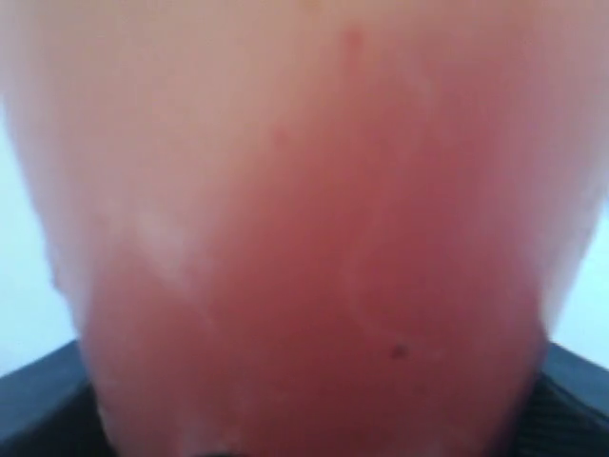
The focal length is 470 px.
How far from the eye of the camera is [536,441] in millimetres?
77

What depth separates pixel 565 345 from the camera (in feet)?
0.767

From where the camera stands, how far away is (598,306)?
22.0 cm

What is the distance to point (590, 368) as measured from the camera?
7.8 centimetres

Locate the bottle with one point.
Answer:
(304, 248)

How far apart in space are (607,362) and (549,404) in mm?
182

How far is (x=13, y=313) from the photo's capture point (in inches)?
13.96

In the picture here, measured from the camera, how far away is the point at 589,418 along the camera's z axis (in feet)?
0.219

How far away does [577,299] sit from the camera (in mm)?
229

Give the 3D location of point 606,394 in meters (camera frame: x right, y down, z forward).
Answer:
(0.046, 0.028, 0.071)

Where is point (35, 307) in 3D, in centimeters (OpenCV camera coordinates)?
(-20.5, 7.7, 36.3)

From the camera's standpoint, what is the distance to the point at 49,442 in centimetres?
6.6
